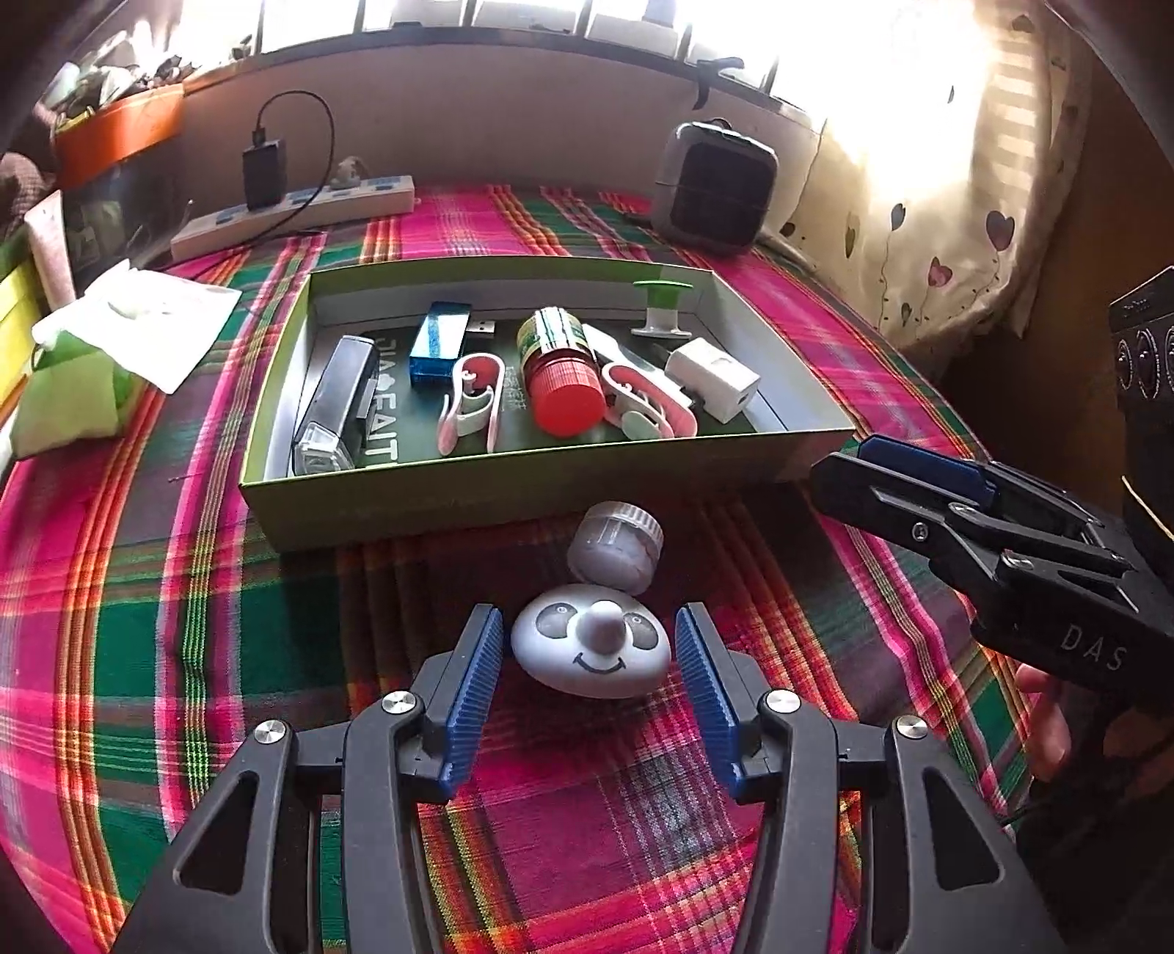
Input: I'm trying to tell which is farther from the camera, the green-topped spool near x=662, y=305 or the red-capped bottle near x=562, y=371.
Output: The green-topped spool.
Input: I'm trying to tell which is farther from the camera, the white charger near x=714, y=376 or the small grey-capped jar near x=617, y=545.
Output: The white charger.
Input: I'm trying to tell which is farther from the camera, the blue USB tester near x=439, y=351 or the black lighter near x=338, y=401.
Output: The blue USB tester.
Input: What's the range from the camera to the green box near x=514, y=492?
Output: About 14.1cm.
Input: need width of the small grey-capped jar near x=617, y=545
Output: About 2.7cm.
